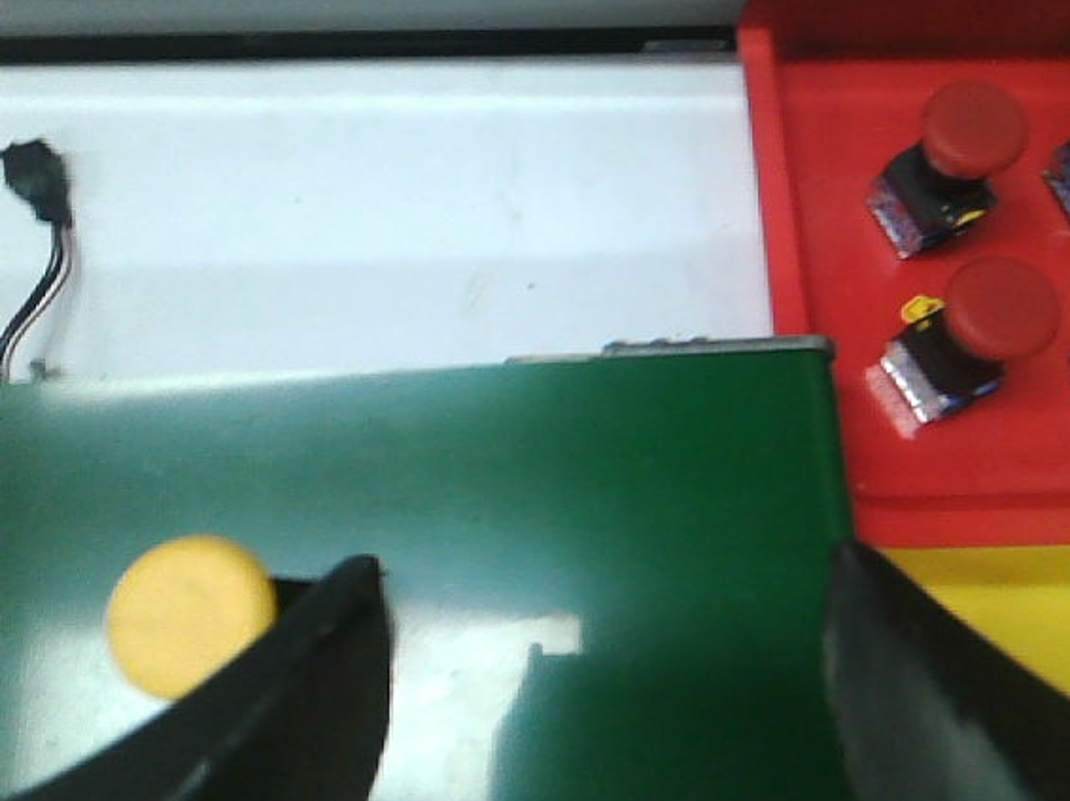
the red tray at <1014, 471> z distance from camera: 0.368 metres.
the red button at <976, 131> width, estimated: 0.036 metres.
